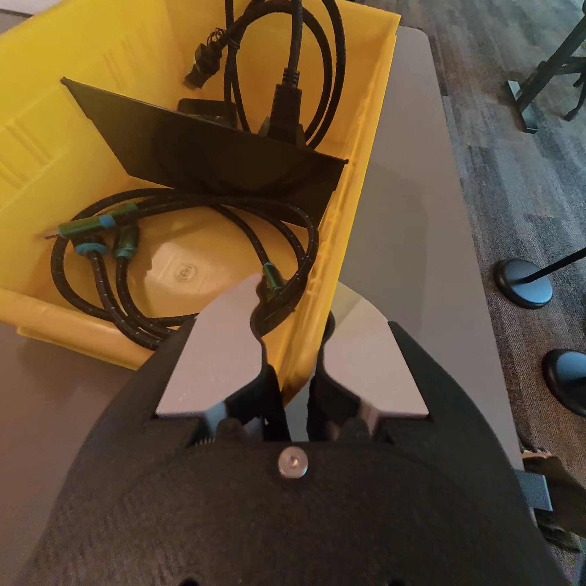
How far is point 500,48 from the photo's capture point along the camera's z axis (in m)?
2.054

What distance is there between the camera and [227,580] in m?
0.037

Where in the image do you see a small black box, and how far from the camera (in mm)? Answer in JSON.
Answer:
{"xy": [203, 106], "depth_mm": 250}

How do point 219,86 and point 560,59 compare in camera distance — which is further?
point 560,59

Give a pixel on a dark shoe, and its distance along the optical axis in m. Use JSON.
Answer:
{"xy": [567, 377], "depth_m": 0.911}

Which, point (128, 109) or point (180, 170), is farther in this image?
point (180, 170)

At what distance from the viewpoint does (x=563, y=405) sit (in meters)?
0.899

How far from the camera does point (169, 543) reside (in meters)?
0.040

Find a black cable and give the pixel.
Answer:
[285, 95]

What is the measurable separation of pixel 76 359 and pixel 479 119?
2309 millimetres

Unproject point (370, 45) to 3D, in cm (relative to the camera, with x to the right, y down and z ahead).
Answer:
(6.4, -20.3, 20.1)

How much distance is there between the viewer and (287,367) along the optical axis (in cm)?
10.1

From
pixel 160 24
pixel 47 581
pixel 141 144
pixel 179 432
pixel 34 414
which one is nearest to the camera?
pixel 47 581

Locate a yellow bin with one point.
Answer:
(358, 133)

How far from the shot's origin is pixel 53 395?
0.515ft

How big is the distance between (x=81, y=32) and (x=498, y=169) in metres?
1.906

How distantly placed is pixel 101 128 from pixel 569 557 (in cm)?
76.4

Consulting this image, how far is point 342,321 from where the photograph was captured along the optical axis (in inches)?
3.68

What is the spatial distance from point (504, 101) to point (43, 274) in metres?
2.624

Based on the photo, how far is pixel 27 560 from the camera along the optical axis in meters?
0.125

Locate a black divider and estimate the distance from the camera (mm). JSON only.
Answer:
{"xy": [196, 152], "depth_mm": 176}

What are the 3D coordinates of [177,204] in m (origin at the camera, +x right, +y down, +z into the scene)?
(-0.091, -0.070, 0.193)
